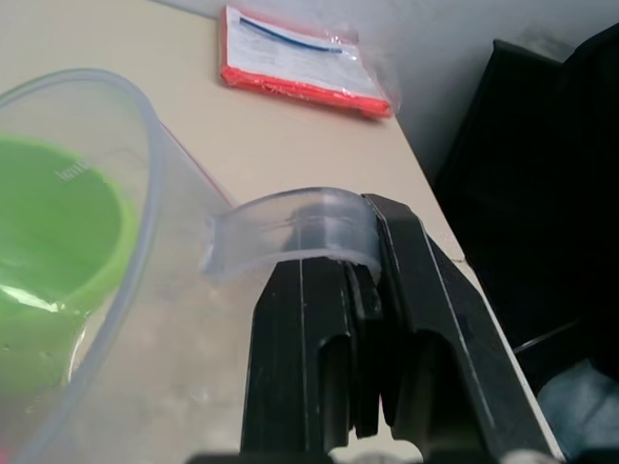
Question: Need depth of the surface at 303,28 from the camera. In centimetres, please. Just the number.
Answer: 62

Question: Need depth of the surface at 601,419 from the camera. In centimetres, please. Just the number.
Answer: 64

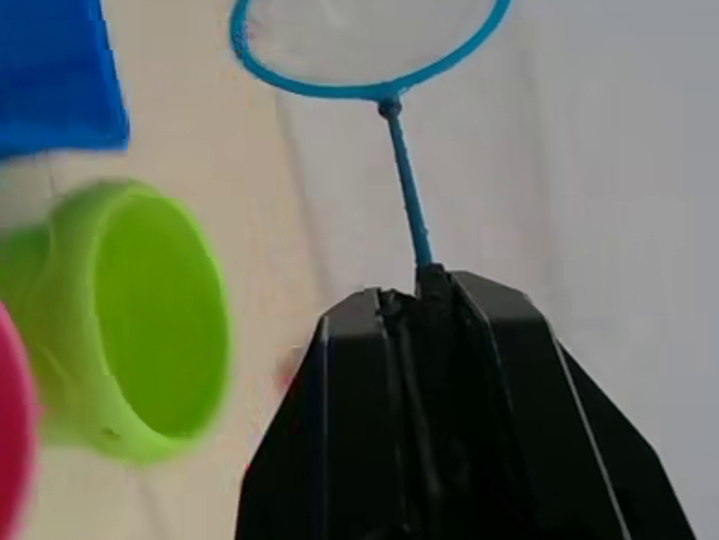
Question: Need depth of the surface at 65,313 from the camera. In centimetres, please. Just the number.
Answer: 26

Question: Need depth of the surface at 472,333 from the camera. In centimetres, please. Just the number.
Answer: 7

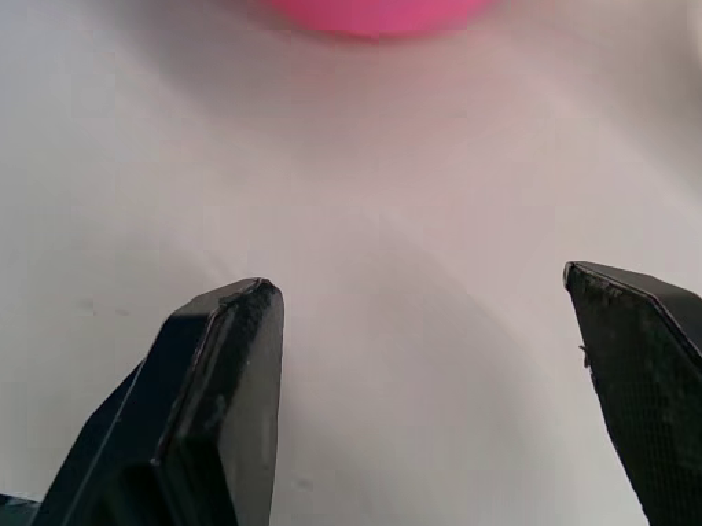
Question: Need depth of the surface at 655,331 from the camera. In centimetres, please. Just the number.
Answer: 7

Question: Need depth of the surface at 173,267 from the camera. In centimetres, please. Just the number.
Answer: 14

